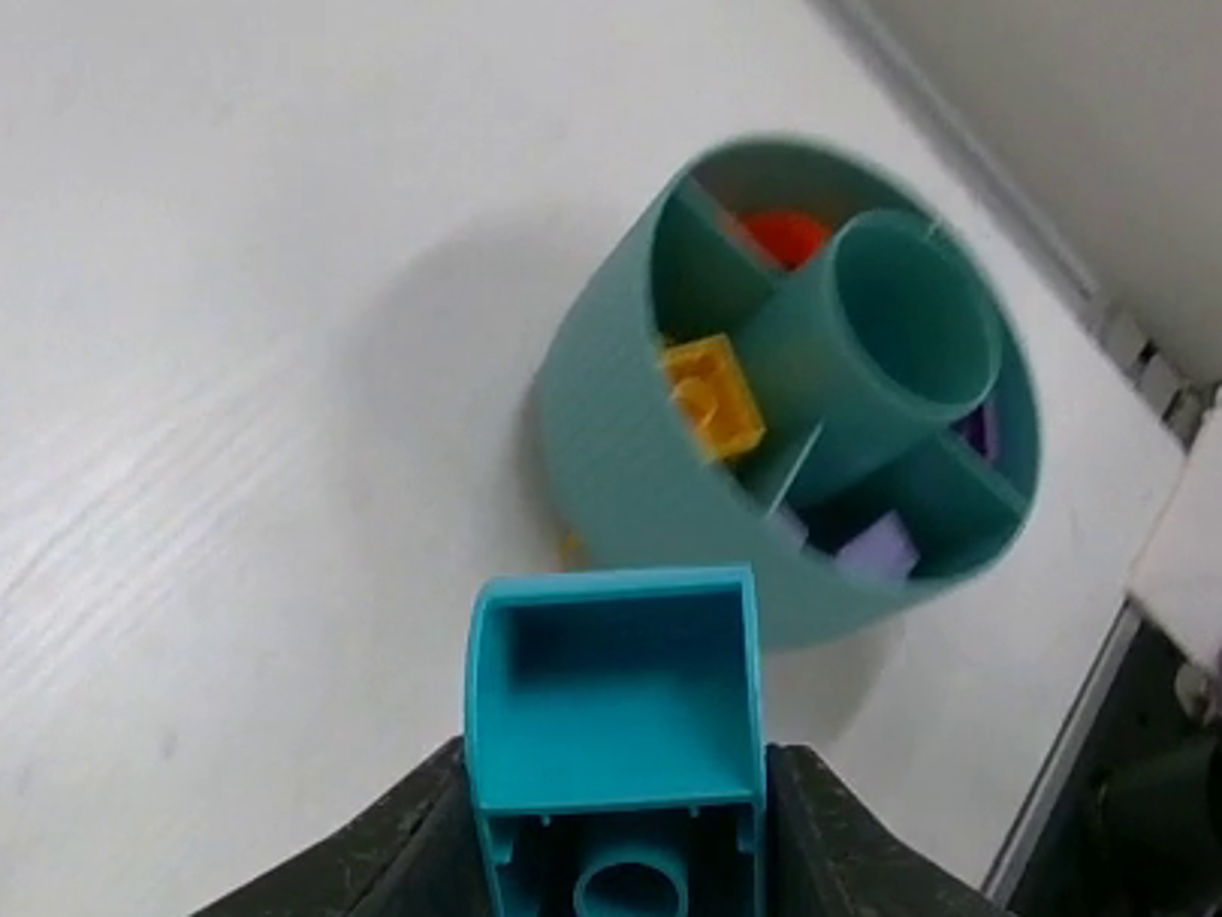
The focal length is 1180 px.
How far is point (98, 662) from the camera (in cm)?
30.7
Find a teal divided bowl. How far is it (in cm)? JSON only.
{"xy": [867, 423], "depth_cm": 32.8}
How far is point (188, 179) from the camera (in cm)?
35.8
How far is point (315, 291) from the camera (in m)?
0.369
